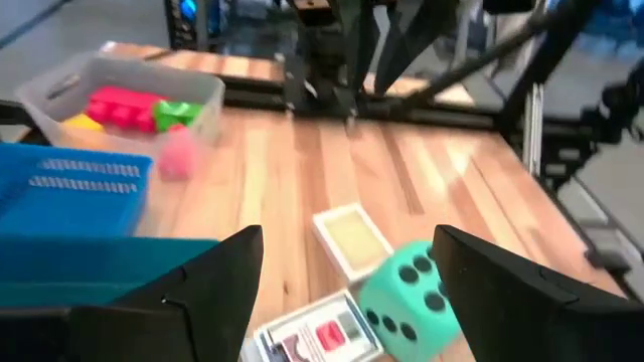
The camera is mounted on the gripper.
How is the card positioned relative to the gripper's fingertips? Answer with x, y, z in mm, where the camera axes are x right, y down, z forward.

(15, 44, 258)

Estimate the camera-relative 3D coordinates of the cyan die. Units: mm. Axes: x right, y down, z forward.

(67, 93, 256)

